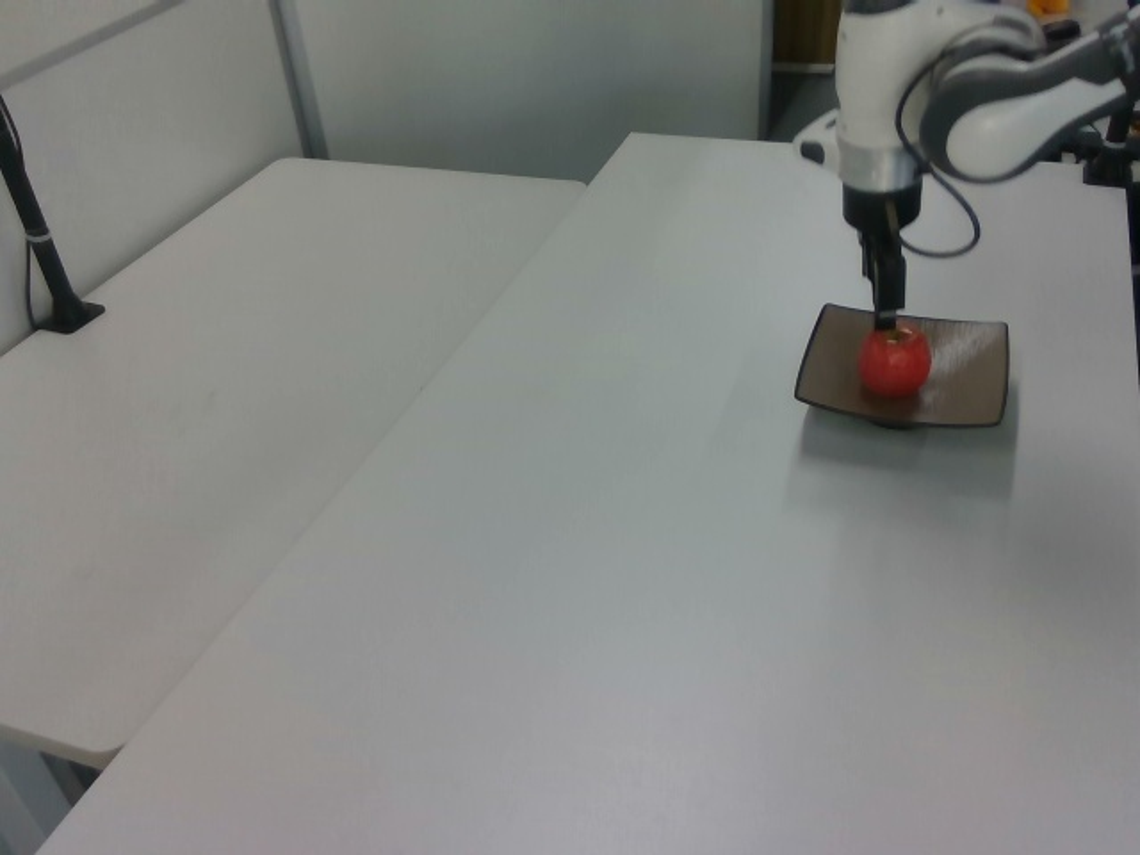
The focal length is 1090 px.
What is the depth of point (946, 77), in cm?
89.9
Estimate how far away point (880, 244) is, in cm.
107.9
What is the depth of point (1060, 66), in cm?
83.5
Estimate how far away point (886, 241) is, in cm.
107.6
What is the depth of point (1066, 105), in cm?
84.9
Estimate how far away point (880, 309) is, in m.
1.092
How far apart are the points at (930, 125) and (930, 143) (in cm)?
1.6
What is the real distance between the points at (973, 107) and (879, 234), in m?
0.218
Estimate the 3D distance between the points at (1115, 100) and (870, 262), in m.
0.300
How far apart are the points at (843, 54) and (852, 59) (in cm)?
1.2
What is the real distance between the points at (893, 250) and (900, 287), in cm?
3.8
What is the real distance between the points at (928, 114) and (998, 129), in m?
0.058
